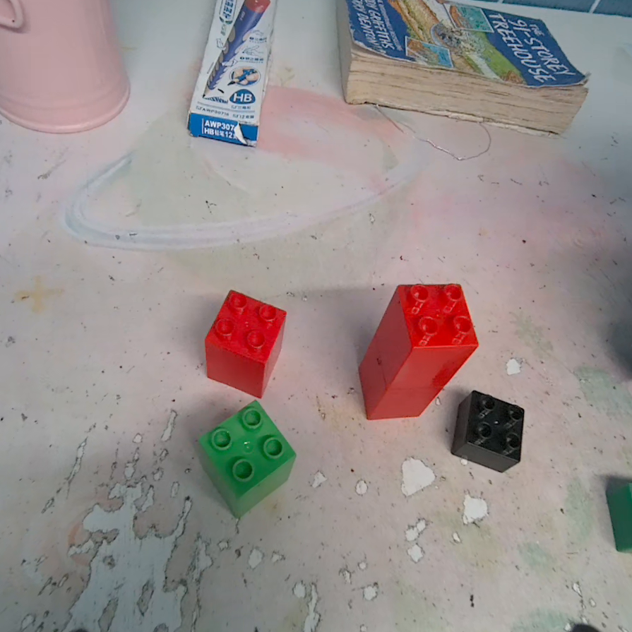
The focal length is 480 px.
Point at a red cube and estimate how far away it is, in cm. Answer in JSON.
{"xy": [243, 340], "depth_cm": 23.6}
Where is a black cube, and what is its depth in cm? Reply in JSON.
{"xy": [487, 431], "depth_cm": 25.8}
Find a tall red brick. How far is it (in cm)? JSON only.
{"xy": [420, 350], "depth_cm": 21.2}
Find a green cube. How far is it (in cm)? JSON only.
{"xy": [247, 456], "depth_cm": 21.1}
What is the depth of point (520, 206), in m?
0.372
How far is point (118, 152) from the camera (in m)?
0.325
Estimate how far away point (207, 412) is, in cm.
25.7
